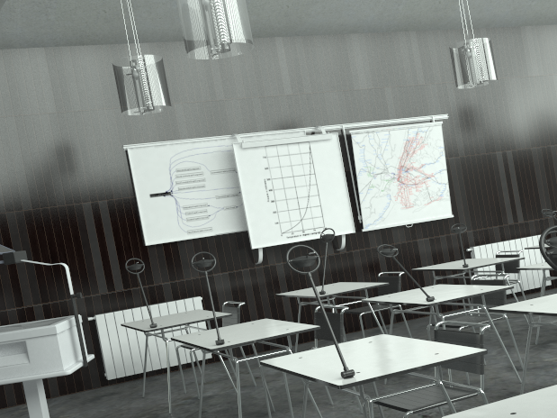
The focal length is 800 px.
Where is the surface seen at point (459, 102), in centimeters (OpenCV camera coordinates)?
(213, -126, 943)

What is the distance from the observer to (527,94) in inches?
387

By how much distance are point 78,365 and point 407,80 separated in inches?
229

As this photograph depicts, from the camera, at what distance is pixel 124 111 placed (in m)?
5.75

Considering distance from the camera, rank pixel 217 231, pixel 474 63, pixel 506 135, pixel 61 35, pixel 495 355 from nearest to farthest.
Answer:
1. pixel 495 355
2. pixel 474 63
3. pixel 61 35
4. pixel 217 231
5. pixel 506 135

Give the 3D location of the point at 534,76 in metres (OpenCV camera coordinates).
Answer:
(3.17, -1.64, 9.90)

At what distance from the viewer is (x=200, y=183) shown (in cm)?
807

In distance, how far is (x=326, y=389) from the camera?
5.46 meters

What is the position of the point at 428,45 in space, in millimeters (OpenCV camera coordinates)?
(1752, -1899, 9353)

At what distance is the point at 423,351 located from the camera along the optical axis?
3446mm

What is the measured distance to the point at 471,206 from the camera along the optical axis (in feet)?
30.7

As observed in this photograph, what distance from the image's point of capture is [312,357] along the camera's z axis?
3733mm

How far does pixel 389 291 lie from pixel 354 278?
52.4 inches

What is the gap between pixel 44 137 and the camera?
7.57 meters

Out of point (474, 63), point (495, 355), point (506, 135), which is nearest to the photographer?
point (495, 355)

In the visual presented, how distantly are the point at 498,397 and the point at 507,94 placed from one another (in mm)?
5564

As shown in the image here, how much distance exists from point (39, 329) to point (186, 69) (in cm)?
434

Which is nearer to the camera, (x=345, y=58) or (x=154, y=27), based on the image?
(x=154, y=27)

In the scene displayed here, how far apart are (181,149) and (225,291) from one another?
1499 mm

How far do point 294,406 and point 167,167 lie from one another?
3.21 metres

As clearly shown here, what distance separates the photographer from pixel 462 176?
9346mm

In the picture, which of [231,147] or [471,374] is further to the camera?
[231,147]

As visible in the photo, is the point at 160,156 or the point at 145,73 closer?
the point at 145,73
